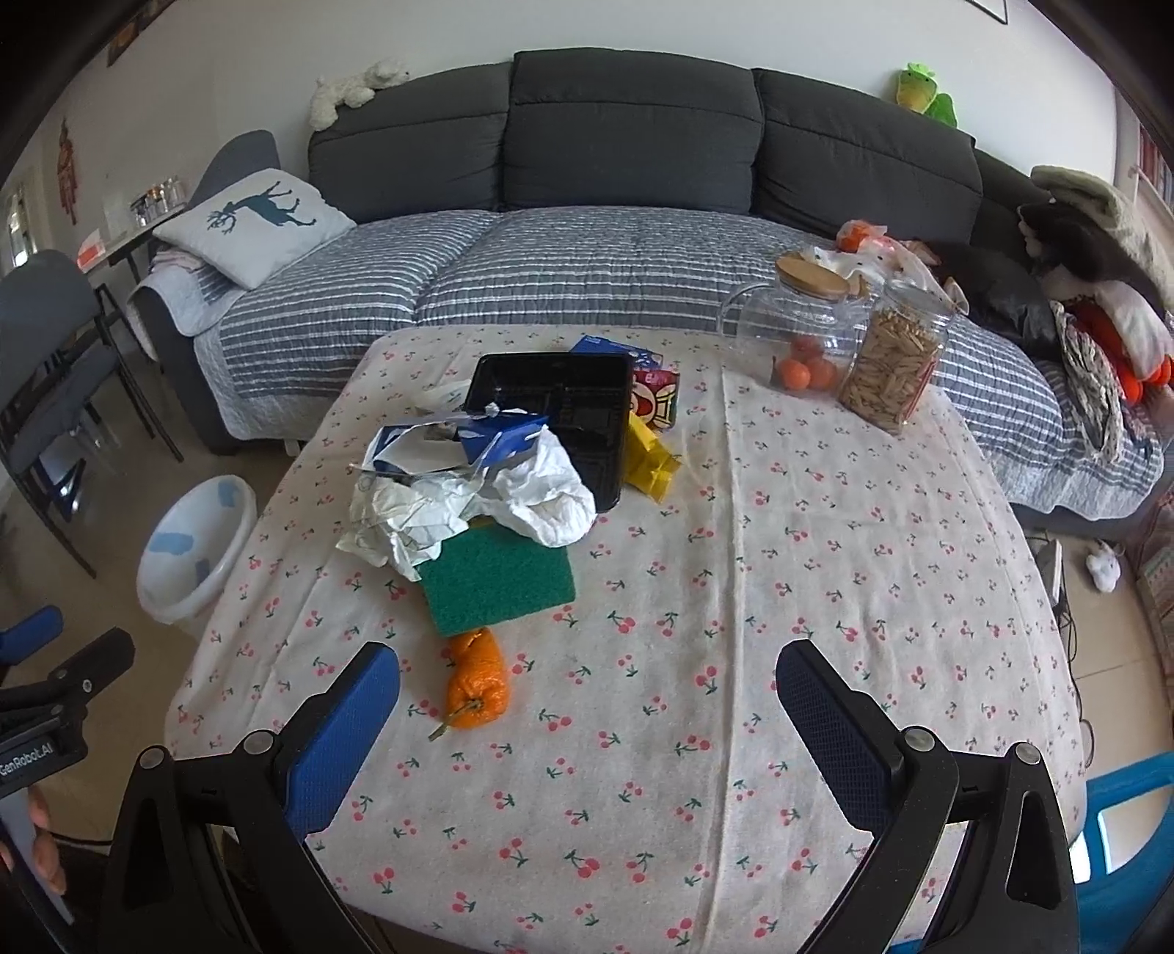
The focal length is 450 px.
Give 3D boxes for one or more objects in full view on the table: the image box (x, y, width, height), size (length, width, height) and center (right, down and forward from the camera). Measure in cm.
1. orange pepper: [429, 627, 80, 112], [6.6, 4.0, 2.1], [-6.4, 11.6, 23.1] cm

